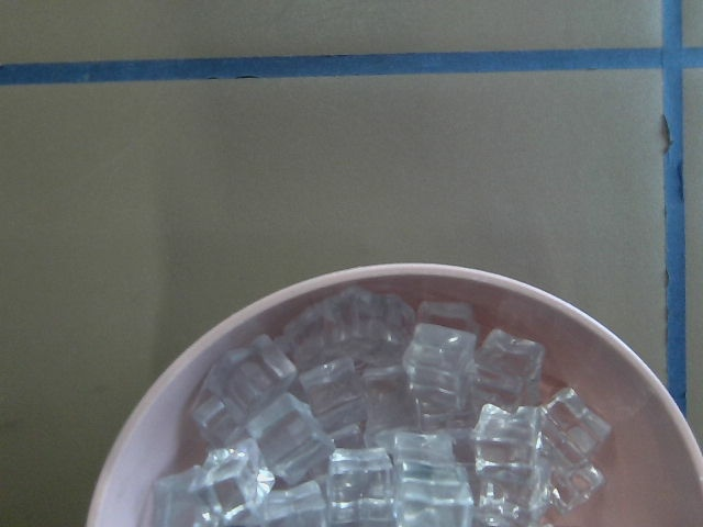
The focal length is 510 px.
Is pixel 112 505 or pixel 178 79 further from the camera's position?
pixel 178 79

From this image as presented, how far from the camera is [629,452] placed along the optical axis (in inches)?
7.48

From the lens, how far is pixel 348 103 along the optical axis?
0.823 feet

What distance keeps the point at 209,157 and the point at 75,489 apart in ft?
0.587

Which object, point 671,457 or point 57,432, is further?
point 57,432

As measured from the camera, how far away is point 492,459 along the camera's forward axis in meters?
0.197

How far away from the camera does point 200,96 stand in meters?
0.249

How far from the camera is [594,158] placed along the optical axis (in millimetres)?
255

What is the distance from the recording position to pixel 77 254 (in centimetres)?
25.0

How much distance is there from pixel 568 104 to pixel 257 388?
7.91 inches

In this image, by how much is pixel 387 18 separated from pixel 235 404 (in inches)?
7.62

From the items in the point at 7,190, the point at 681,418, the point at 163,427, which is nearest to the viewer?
the point at 681,418

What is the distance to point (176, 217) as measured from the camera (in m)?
0.250

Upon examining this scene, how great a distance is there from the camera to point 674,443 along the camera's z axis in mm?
163

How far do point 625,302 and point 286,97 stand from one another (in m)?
0.199

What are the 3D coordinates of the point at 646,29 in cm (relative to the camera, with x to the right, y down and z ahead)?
(14.7, -11.7, 25.3)

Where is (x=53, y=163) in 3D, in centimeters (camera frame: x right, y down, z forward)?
(-14.7, -4.8, 24.8)

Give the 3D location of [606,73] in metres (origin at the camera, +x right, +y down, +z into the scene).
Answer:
(0.127, -0.095, 0.253)

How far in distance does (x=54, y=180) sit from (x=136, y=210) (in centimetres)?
4.3

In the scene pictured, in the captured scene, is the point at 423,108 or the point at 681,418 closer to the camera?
the point at 681,418

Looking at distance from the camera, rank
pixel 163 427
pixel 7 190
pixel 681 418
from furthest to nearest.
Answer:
pixel 7 190, pixel 163 427, pixel 681 418

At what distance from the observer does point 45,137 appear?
0.813 feet

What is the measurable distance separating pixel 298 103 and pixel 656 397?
19.4cm
